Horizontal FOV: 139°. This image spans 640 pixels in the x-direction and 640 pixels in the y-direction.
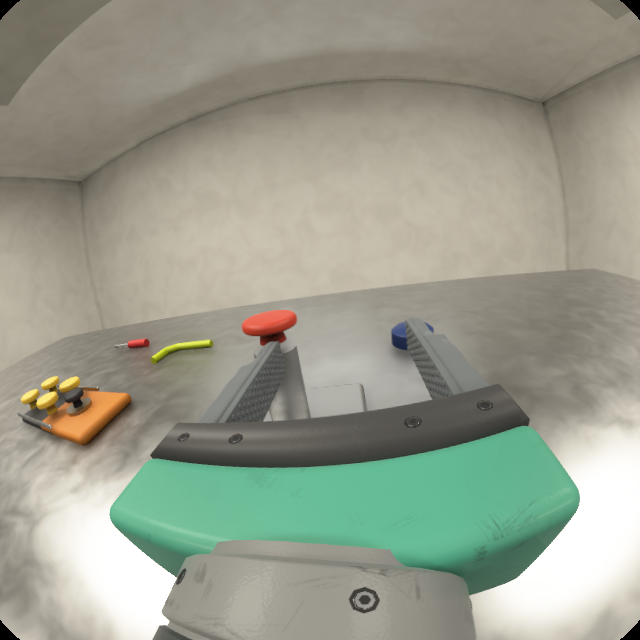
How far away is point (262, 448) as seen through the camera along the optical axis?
0.212 ft

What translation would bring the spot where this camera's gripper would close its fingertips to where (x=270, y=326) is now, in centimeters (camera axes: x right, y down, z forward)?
(-5.1, -1.4, -0.1)

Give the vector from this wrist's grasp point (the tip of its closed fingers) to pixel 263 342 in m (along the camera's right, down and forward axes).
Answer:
(-0.060, -0.001, 0.015)

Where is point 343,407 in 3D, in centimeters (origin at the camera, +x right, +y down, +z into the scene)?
(2.3, 8.6, 24.9)

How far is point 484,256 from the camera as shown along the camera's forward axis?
2.992 m

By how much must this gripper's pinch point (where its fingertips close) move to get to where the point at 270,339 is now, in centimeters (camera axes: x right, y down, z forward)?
(-5.4, -0.4, 1.3)

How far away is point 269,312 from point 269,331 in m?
0.036

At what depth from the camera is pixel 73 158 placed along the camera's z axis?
2146 mm

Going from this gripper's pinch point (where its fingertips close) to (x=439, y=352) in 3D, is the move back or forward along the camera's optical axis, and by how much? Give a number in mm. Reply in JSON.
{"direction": "back", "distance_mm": 69}

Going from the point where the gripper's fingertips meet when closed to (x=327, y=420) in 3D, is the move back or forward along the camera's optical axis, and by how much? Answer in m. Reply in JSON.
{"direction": "back", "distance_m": 0.112}

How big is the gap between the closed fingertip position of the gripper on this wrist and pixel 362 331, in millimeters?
302

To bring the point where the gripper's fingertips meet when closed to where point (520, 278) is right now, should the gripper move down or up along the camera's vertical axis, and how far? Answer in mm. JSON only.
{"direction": "up", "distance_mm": 159}

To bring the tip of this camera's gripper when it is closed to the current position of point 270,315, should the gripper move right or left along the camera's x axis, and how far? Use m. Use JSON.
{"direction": "left", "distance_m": 0.056}

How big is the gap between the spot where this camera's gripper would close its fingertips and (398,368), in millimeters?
173

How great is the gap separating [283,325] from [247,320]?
0.034m

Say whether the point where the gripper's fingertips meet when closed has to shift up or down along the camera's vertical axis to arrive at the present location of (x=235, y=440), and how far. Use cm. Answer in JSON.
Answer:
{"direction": "down", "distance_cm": 1.7}

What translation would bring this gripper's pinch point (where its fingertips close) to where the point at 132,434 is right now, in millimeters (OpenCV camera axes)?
(-244, 120, 59)

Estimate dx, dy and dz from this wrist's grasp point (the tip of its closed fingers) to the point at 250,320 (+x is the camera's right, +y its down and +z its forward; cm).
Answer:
(-7.0, -1.8, 1.6)

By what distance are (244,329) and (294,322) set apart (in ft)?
0.124

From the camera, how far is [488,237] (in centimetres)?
291.1
